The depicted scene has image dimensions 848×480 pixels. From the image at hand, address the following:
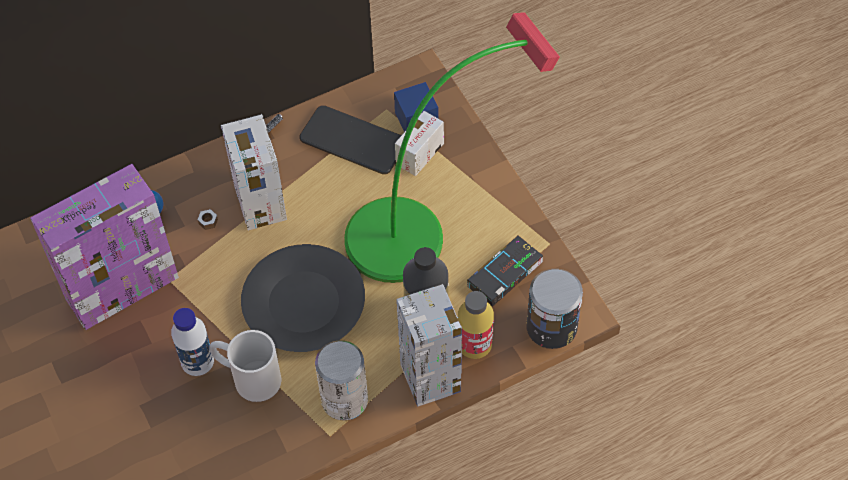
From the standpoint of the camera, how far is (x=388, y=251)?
223.3 centimetres

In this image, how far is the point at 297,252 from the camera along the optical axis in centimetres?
223.8

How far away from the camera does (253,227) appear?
2.274 metres

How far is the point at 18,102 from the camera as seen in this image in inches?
98.04

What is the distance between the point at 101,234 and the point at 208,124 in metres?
0.768

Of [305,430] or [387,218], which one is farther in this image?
[387,218]

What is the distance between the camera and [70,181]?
2.715m

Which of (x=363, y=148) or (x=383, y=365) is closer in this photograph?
(x=383, y=365)

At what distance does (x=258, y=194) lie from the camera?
2.207 metres

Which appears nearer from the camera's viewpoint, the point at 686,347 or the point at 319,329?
the point at 319,329

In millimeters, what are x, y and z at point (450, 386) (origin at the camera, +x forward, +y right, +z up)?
(2101, 37, -205)

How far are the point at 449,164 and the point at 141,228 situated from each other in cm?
50.9

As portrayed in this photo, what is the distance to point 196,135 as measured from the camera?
278.8cm

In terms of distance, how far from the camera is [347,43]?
2.791 metres

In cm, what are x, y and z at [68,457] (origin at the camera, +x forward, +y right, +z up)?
(208.6, -49.3, -30.2)

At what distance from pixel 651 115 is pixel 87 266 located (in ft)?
5.724

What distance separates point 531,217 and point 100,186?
0.649 m
